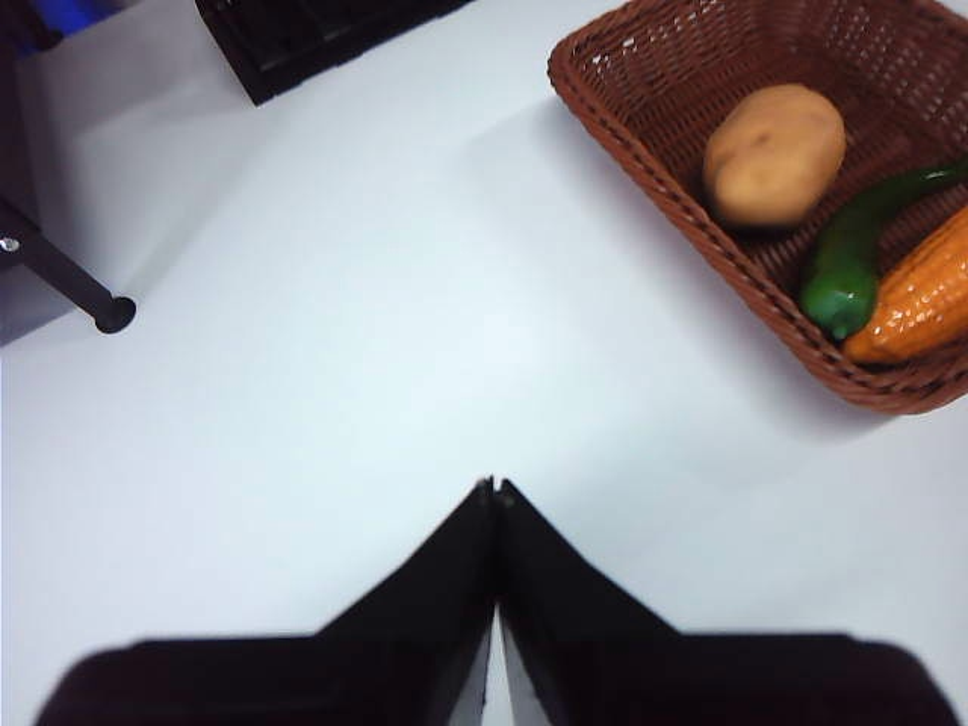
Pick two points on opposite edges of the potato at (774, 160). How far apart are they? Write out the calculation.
Actual size ≈ 6.6 cm
Endpoints: (726, 119), (819, 198)
Size in pixels = √((819 − 726)² + (198 − 119)²) = 122 px
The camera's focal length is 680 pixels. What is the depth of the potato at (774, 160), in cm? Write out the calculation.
Depth = focal length × actual size / size in pixels = 680 × 6.6 / 122 = 36.8 cm
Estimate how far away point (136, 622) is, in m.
0.374
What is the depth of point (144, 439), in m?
0.429
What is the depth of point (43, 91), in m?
0.627
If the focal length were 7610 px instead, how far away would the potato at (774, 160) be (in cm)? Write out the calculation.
Depth = focal length × actual size / size in pixels = 7610 × 6.6 / 122 = 411.7 cm
